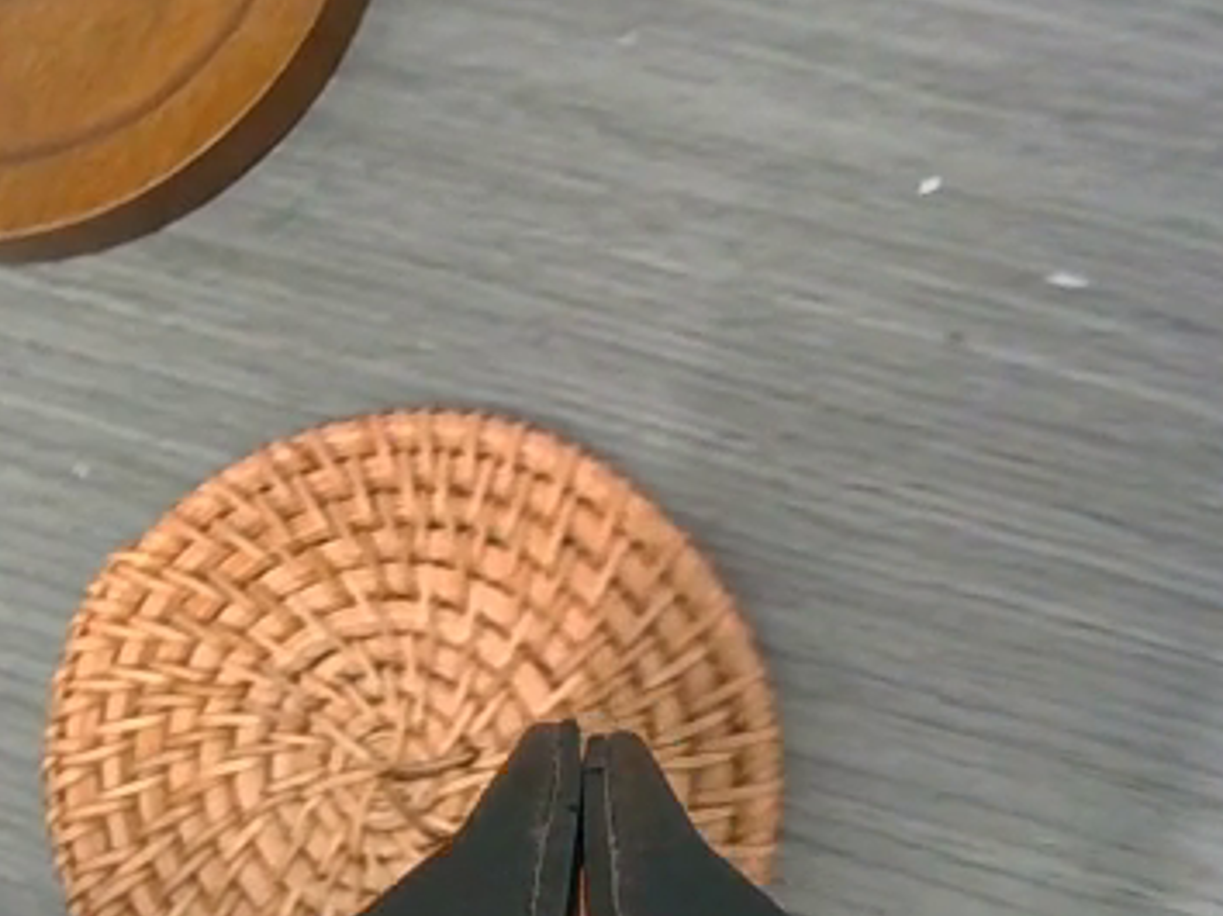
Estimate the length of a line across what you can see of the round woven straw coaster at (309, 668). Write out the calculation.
Real span: about 9.4 cm
Edge pixels: (48, 741), (739, 619)
Span in pixels = sqrt((739 - 48)^2 + (741 - 619)^2) = 702 px
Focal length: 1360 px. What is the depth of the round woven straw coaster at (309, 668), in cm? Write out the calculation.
Distance from the camera = focal length * real span / span in pixels = 1360 * 9.4 / 702 = 18.2 cm
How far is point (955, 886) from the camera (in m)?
0.173
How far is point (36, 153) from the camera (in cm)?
18.4
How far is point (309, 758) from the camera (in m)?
0.177
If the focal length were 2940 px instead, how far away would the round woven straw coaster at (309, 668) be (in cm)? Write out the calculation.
Distance from the camera = focal length * real span / span in pixels = 2940 * 9.4 / 702 = 39.4 cm
